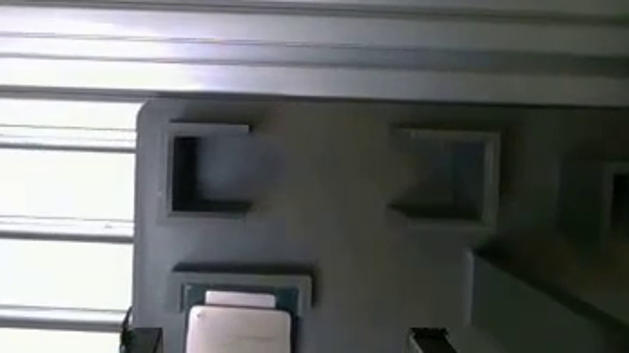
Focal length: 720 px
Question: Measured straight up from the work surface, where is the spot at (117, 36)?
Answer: About 0.0 in.

